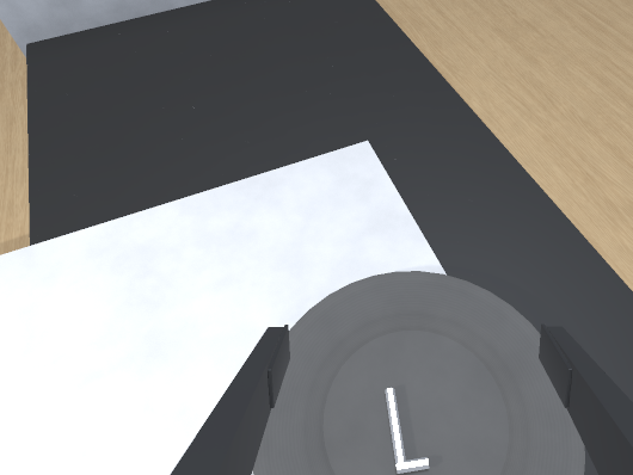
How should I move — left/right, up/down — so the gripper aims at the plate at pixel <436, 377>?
Right: 3.2 cm, down: 15.5 cm.
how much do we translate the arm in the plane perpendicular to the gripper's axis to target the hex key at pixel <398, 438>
Left: 0.0 cm, down: 17.8 cm.
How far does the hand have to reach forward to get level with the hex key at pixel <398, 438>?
16.2 cm.
